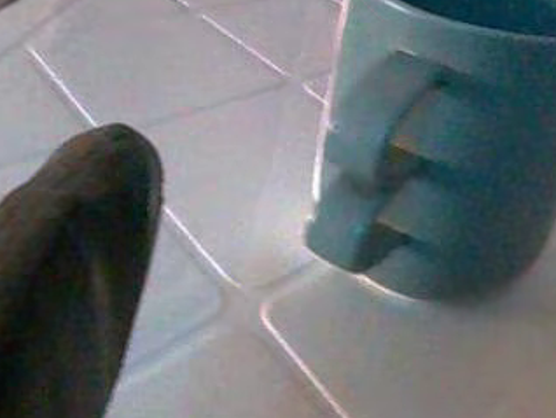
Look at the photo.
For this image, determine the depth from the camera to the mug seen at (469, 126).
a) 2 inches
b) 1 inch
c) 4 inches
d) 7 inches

d)

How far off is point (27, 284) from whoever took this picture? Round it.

3 inches

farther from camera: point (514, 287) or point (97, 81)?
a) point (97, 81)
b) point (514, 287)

a)

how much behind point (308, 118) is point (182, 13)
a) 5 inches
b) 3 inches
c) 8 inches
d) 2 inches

b)

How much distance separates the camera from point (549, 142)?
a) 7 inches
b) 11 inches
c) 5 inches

a)

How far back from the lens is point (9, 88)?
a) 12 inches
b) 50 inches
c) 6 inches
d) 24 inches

a)

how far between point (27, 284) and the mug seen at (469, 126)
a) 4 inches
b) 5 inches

b)

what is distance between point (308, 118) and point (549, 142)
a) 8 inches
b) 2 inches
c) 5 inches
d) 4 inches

c)

